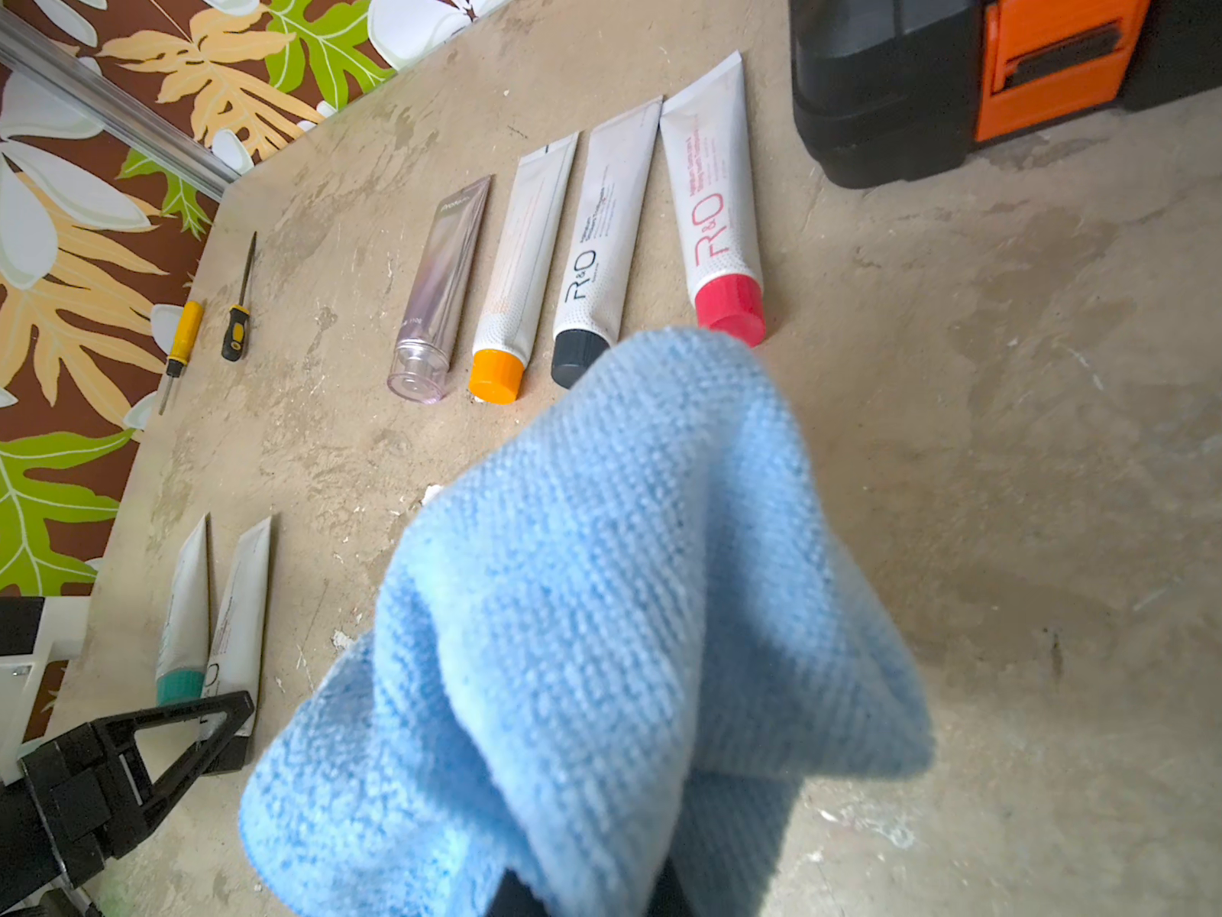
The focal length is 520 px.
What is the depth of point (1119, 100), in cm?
16.8
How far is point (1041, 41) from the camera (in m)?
0.150
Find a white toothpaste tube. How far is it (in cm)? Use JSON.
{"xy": [705, 119], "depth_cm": 26.1}
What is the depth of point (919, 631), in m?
0.173
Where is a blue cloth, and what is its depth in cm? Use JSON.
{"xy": [634, 651], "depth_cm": 6.5}
